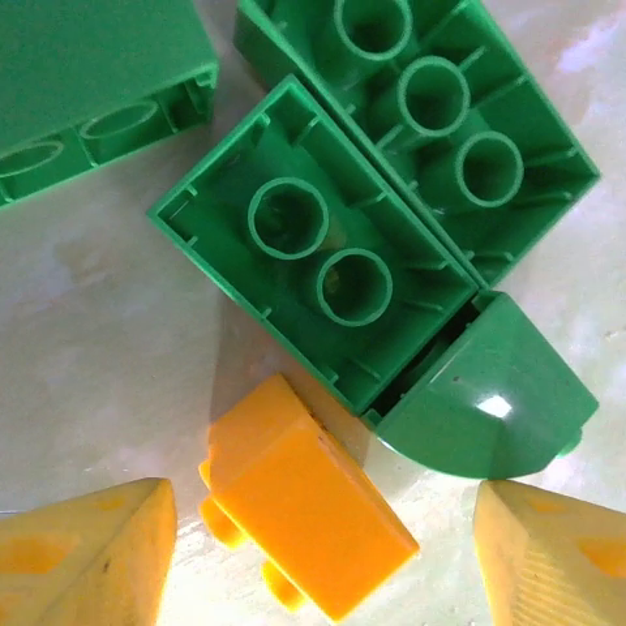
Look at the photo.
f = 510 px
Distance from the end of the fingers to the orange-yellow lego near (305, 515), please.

1.7 centimeters

